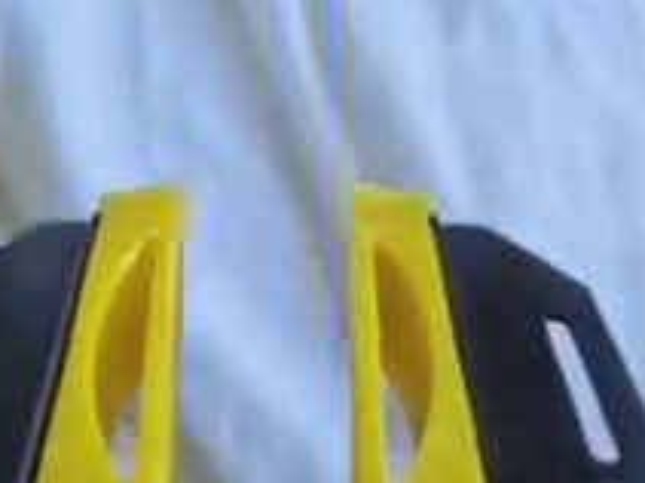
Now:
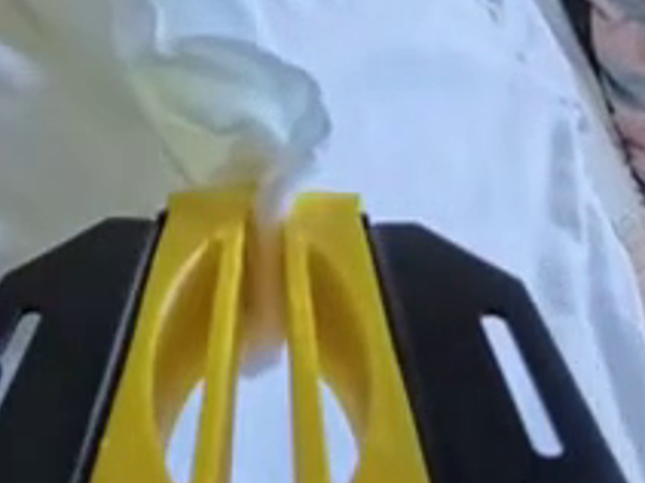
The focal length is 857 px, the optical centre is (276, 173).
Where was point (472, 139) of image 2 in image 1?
[594, 111]
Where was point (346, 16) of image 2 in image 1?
[488, 39]
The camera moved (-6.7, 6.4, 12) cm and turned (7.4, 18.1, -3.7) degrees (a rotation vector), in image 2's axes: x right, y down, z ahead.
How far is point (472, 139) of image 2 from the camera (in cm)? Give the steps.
In image 1: (594, 111)
Lens distortion: too large to triangulate
Depth ~ 44.5 cm
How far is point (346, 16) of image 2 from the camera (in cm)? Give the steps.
In image 1: (488, 39)
Lens distortion: small
With the camera's turn undone = (488, 39) rotated by (-7.4, -18.1, 3.7) degrees = (216, 158)
Parallax in y = 158 - 16 = 142 px
Pixels from centre = 158 - 173 = -15 px
Depth = (focal length * move down - pixels from centre * move ahead) / parallax = (857 * 6.4 - (-15) * 12) / 142 = (5484.8 - (-180)) / 142 = 5664.8 / 142 = 39.9 cm
